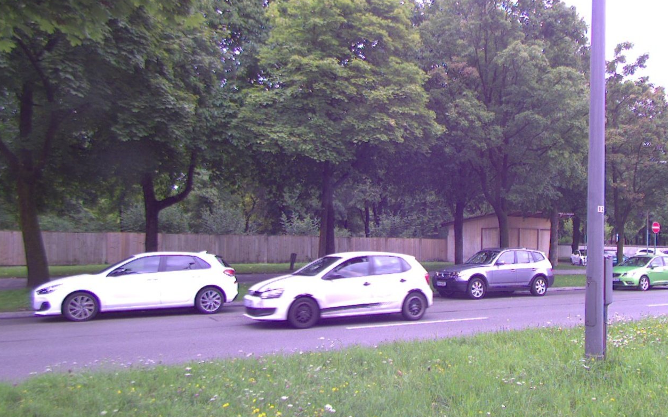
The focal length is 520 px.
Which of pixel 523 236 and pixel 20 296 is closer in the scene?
pixel 20 296

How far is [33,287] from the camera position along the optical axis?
12.1 metres

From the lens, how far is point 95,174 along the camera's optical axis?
2149cm

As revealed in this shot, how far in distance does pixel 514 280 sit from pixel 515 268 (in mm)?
384

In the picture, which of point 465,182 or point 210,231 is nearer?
point 465,182

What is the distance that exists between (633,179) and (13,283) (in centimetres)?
2675

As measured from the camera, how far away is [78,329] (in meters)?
9.93

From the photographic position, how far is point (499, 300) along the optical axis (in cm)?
1421

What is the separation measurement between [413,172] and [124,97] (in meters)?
16.6

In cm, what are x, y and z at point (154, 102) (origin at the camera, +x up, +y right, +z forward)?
(229, -401, 1280)

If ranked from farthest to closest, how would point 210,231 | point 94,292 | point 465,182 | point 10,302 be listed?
point 210,231 → point 465,182 → point 10,302 → point 94,292

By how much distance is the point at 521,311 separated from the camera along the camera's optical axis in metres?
11.6

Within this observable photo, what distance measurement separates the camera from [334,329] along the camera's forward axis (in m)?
9.20

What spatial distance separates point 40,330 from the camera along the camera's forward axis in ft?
32.1

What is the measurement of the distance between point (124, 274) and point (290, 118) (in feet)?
21.5

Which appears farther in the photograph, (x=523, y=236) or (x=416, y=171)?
(x=523, y=236)

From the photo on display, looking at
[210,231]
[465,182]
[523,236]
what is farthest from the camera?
[523,236]

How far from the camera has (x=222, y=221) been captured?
3522cm

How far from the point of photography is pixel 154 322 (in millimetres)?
10655

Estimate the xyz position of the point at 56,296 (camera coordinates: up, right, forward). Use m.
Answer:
(-1.83, -5.77, 11.94)

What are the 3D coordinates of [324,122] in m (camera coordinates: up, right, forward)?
(2.42, -0.21, 15.81)

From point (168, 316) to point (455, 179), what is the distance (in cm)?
1823

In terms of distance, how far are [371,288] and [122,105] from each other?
8.60m
